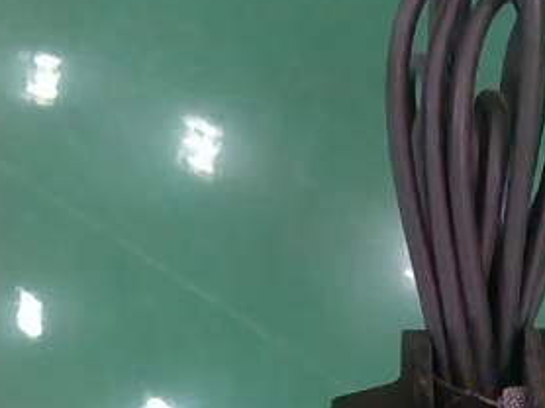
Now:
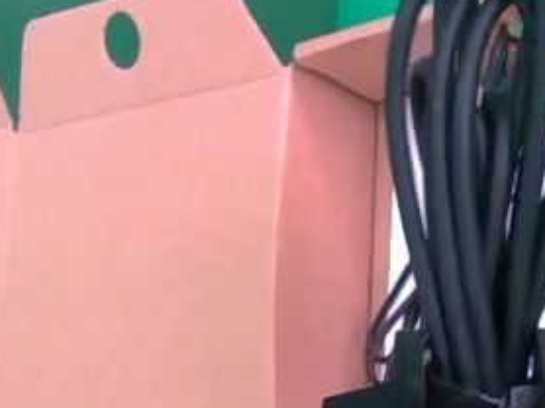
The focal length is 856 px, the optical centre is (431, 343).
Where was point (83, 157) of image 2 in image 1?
out of view
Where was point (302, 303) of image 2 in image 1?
out of view
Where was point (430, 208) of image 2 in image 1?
moved
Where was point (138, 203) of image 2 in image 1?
out of view
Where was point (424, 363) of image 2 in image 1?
on the gripper
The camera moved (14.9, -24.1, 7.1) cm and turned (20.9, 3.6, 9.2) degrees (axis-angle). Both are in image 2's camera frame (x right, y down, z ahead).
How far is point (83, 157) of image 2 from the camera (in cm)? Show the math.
Match in image 1: out of view, so can't triangulate
Depth ≈ 39.0 cm
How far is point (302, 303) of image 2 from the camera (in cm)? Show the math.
Match in image 1: out of view, so can't triangulate
Depth ≈ 32.8 cm
